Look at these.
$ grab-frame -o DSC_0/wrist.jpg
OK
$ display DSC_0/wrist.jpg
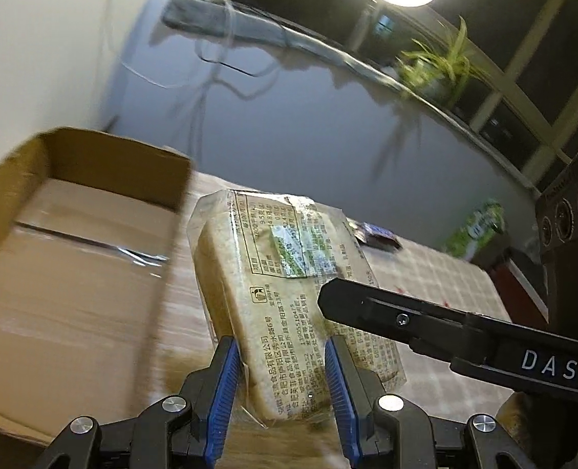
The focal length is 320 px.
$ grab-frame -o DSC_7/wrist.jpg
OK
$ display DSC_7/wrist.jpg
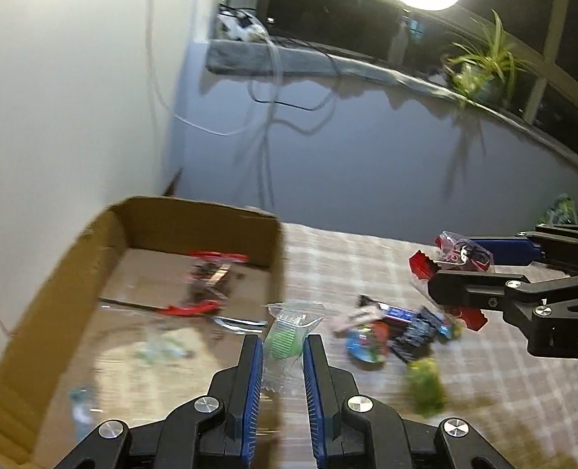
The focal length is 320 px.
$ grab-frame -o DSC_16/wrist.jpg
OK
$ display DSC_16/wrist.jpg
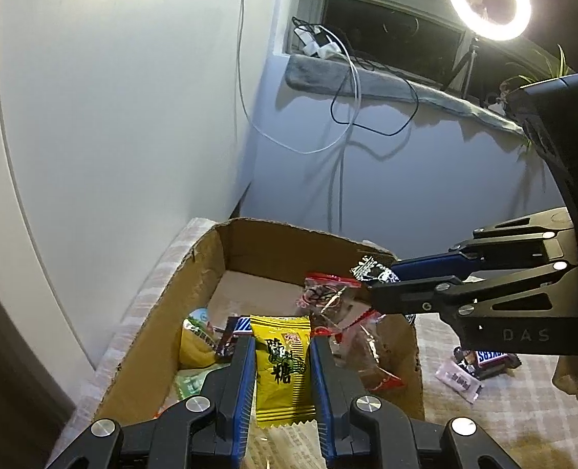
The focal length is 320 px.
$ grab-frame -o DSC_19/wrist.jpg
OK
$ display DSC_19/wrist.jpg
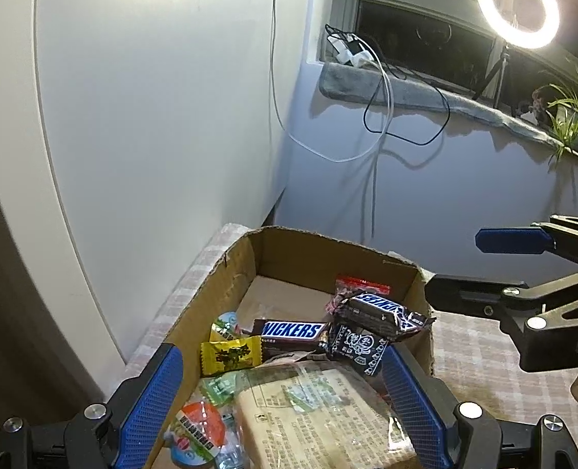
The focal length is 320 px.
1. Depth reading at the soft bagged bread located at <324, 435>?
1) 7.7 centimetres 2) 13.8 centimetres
2) 13.8 centimetres
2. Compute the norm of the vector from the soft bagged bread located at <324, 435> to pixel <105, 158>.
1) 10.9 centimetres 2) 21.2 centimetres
2) 21.2 centimetres
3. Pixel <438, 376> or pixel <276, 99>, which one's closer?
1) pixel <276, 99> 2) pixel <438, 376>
2) pixel <438, 376>
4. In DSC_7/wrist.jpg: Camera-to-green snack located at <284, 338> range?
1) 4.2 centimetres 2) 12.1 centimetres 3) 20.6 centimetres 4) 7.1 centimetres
2) 12.1 centimetres
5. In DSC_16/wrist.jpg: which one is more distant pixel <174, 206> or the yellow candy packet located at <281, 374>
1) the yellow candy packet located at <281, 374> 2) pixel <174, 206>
2) pixel <174, 206>
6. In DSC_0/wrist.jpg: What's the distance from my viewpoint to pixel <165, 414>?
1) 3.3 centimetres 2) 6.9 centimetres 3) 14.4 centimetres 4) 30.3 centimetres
2) 6.9 centimetres
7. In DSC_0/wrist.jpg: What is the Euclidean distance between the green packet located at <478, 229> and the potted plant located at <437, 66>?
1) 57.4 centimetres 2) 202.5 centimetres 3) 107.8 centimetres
1) 57.4 centimetres
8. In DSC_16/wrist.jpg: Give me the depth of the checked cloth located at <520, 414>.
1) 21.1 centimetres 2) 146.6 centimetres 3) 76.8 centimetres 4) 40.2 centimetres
1) 21.1 centimetres
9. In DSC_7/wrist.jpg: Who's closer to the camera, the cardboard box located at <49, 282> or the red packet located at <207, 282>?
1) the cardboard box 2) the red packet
1) the cardboard box
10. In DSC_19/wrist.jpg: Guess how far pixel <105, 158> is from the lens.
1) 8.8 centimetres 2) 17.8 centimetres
2) 17.8 centimetres
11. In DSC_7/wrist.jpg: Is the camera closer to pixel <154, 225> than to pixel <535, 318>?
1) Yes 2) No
2) No
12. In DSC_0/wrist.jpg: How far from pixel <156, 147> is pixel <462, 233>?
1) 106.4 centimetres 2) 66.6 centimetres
1) 106.4 centimetres
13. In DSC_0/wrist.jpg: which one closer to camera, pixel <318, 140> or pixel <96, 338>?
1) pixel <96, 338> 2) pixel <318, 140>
1) pixel <96, 338>
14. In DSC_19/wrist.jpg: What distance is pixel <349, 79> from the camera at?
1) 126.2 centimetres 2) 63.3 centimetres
2) 63.3 centimetres
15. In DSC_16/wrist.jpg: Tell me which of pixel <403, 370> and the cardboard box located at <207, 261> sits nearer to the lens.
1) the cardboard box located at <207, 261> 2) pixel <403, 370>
2) pixel <403, 370>
